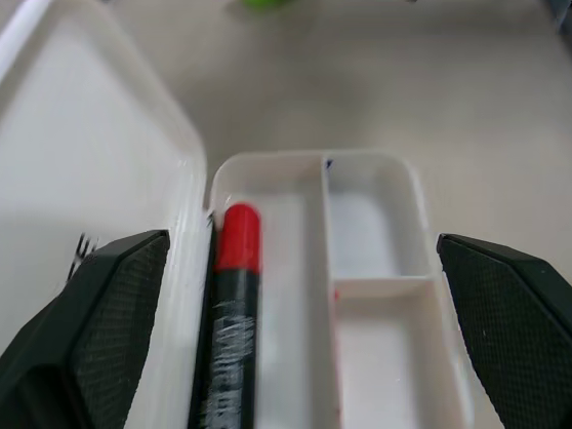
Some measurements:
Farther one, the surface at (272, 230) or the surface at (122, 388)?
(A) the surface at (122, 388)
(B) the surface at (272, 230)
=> B
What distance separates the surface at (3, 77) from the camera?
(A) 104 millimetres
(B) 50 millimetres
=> A
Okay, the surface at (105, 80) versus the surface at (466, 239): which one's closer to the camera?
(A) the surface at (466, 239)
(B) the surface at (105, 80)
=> A
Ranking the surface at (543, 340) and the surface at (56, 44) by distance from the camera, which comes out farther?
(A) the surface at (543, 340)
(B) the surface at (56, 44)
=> B
